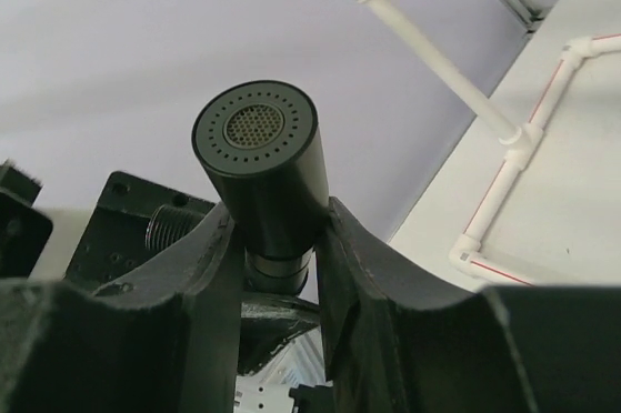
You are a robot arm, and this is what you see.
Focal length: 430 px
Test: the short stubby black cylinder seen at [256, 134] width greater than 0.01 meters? Yes
